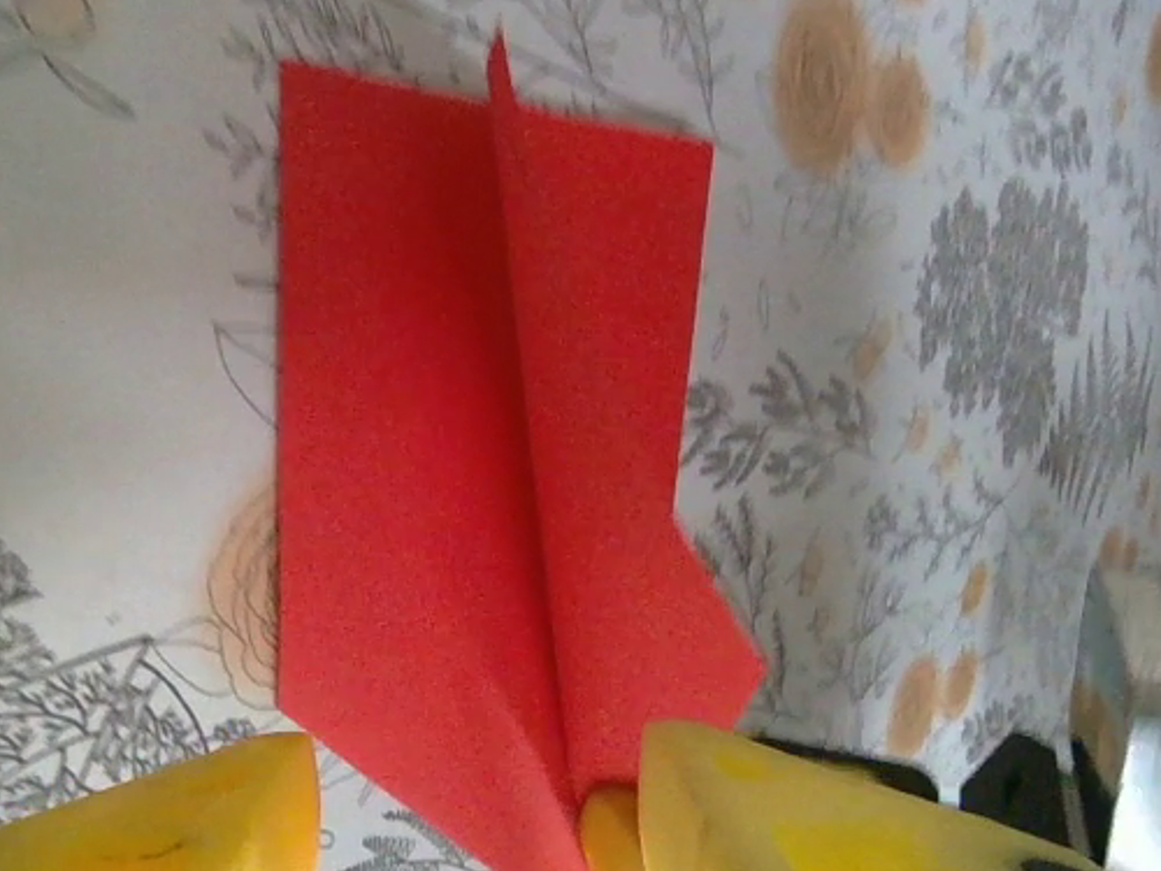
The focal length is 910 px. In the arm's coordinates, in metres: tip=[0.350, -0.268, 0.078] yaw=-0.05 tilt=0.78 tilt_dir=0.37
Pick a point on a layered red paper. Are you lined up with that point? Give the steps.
Layered red paper: pixel (498, 602)
Spot straight below the gripper: (217, 624)
Error right in the picture ≈ 0.056 m
Error up in the picture ≈ -0.009 m (measured in the arm's xy plane; from this camera angle, the point appears above the landing spot)
Picture right, in the arm's axes = (cos(yaw), sin(yaw)) = (cos(-0.05), sin(-0.05)) = (0.999, -0.050)
Picture up, in the arm's axes = (-sin(yaw), cos(yaw)) = (0.050, 0.999)
Move = error right * picture right + error up * picture up = 0.056 * (0.999, -0.050) + (-0.009) * (0.050, 0.999) = (0.055, -0.012) m
Target = tip + move = (0.350, -0.268) + (0.055, -0.012) = (0.405, -0.280) m
Length of the move = sqrt(0.055^2 + (-0.012)^2) = 0.056 m
Lined up (within 0.02 m)? 0.056 >= 0.02, so no
